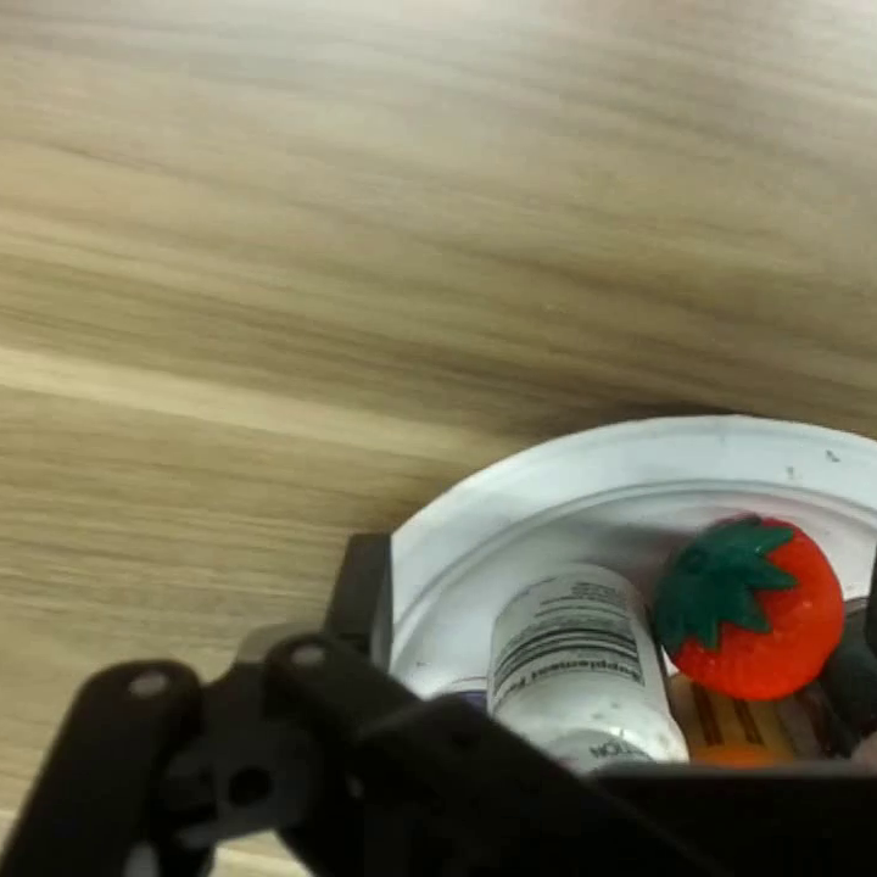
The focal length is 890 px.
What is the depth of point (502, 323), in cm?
22.7
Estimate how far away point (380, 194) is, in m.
0.218
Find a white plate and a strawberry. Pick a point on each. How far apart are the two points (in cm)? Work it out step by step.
White plate: at (604, 495), depth ≈ 22.9 cm
Strawberry: at (750, 613), depth ≈ 20.4 cm
Gap in the image plane ≈ 3.9 cm
Depth gap = 22.9 - 20.4 = 2.5 cm
Straight-line distance = √(gap in the image plane² + depth gap²) = √(3.9² + 2.5²) = 4.6 cm
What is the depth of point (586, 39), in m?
0.202
